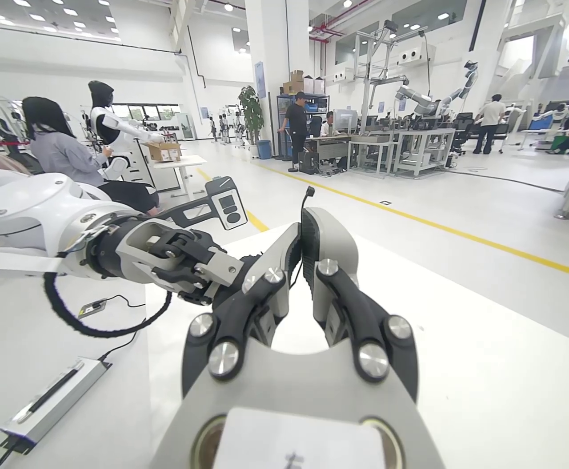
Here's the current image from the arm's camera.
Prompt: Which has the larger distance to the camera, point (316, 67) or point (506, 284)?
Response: I think point (316, 67).

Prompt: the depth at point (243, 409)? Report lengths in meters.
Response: Roughly 0.05 meters.

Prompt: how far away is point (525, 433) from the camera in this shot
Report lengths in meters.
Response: 0.24 meters.

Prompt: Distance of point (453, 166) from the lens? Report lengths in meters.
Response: About 4.01 meters.

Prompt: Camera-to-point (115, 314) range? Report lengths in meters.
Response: The camera is 1.22 meters from point (115, 314).

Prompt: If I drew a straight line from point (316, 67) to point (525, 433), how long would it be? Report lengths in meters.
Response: About 7.39 meters, straight-line.

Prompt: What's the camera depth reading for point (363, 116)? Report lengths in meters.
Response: That's 4.01 meters.

